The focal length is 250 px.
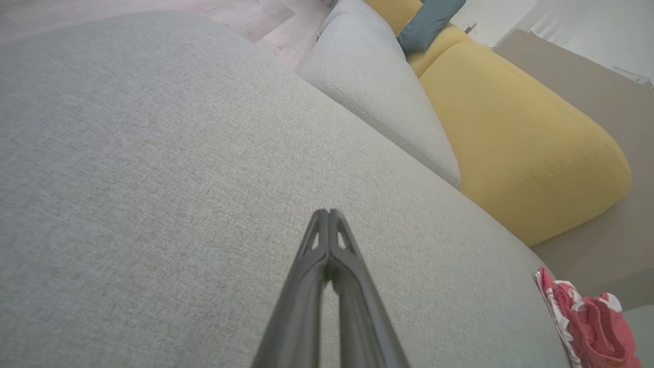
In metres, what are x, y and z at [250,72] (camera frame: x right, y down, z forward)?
(-0.100, -0.160, 0.321)

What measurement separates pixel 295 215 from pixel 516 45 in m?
1.872

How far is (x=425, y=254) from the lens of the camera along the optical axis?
0.295 metres

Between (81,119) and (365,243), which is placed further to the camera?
(365,243)

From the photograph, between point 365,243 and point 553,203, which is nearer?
point 365,243

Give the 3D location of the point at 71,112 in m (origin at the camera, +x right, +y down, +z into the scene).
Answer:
(-0.178, -0.058, 0.164)

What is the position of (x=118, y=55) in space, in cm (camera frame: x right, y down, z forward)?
(-19.2, -12.8, 21.9)

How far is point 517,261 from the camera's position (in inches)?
18.28

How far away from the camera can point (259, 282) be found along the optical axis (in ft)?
0.565

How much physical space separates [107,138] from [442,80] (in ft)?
4.700

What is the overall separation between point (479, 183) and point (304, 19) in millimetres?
2075

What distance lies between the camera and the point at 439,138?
30.71 inches

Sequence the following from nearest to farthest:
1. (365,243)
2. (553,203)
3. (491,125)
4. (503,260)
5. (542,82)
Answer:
(365,243), (503,260), (553,203), (491,125), (542,82)

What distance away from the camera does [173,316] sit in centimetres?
13.7

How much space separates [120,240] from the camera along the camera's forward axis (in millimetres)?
141

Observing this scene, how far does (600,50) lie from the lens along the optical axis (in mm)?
1216

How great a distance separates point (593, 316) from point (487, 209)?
39.1 cm

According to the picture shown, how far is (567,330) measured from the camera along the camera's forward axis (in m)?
0.396

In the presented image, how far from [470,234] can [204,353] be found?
40.1 cm

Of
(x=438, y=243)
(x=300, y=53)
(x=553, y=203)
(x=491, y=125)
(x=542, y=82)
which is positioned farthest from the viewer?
(x=300, y=53)

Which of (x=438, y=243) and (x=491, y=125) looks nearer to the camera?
(x=438, y=243)

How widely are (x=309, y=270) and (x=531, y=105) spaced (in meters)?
0.985

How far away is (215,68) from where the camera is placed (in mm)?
284
